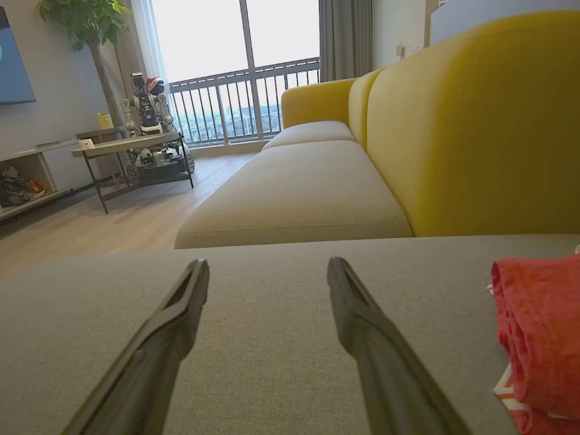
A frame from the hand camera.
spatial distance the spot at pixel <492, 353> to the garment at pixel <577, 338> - 0.06 m
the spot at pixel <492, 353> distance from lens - 0.26 m
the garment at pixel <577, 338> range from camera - 0.21 m
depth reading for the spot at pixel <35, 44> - 2.47 m
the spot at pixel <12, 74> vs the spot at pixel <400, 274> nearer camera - The spot at pixel <400, 274>
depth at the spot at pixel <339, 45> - 3.27 m
